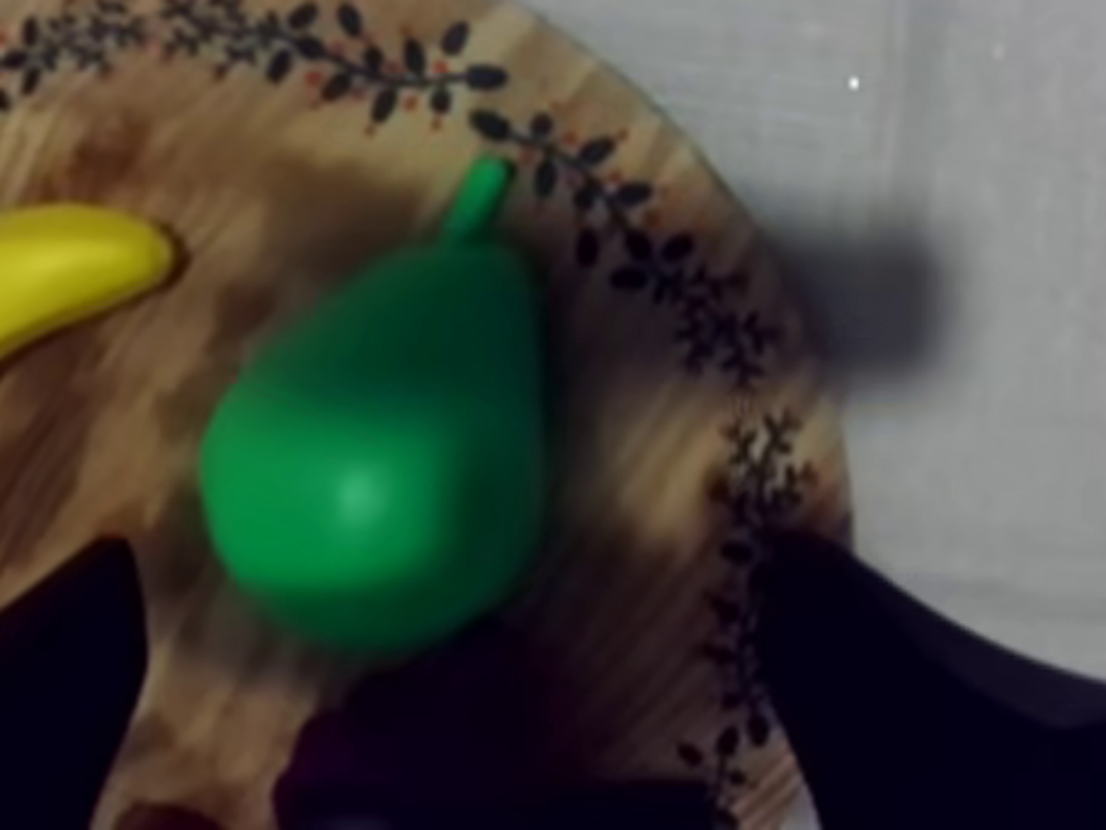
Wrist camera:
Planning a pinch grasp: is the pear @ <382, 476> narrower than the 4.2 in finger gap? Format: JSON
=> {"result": true}
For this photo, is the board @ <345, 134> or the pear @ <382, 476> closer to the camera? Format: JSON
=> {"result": "pear"}
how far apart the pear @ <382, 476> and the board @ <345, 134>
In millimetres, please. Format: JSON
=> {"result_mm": 83}
